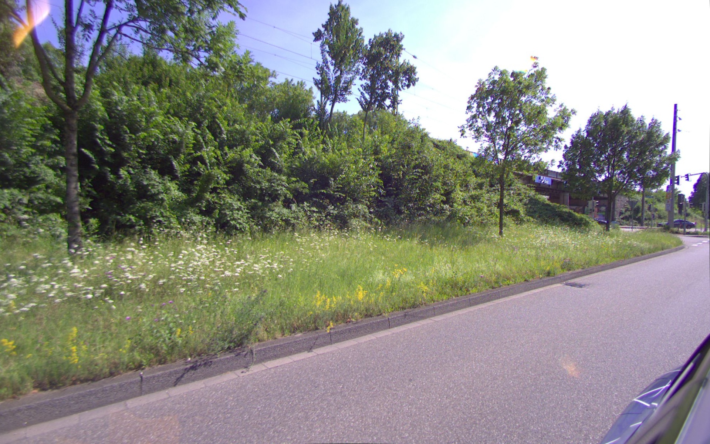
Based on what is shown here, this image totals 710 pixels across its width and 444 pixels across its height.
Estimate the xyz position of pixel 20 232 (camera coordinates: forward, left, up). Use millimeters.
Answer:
(7363, 6614, -288)

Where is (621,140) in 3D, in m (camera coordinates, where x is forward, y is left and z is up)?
(24.93, -18.40, 5.04)

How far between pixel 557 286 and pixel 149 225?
9.51m

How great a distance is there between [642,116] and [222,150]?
26.0 meters

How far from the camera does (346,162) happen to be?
43.3 ft

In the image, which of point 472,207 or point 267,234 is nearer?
point 267,234

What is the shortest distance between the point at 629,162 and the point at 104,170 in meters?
28.0

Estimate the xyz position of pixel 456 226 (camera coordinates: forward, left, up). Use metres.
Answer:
(17.06, -4.94, -0.41)

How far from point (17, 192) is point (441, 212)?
52.7ft

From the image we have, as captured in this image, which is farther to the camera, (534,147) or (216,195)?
(534,147)

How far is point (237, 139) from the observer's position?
11843mm

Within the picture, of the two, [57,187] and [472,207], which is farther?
[472,207]

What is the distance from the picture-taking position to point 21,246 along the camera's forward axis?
285 inches

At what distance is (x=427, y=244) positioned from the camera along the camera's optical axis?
10.9 m

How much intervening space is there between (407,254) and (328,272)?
3618 millimetres

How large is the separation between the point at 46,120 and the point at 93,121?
6.13 ft

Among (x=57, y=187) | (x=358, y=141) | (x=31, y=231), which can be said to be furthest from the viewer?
(x=358, y=141)

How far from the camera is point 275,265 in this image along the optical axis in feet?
22.3

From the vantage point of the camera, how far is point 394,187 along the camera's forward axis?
15.3 m

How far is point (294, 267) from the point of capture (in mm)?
6869

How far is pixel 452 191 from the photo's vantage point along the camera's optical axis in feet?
64.1

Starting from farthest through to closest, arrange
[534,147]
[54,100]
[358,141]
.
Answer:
[534,147] > [358,141] > [54,100]

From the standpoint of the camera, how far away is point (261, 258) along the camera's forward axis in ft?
25.2
